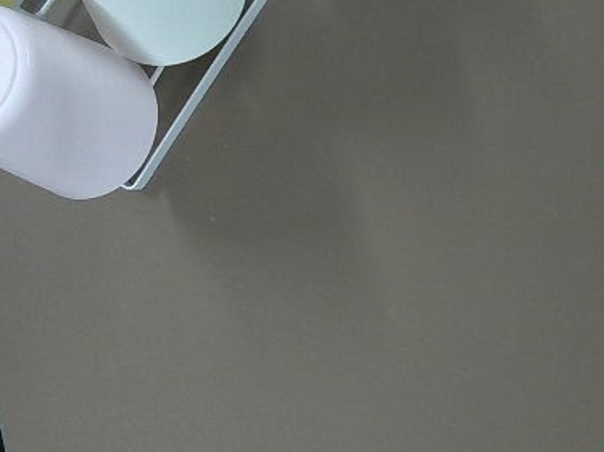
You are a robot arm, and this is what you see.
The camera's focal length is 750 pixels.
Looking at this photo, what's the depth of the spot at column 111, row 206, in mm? 449mm
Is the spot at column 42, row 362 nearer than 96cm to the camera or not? yes
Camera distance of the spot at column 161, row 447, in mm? 447mm
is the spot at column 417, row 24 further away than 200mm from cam yes
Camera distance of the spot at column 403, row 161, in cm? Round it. 42cm
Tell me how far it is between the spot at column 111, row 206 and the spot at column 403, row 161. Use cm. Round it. 18cm
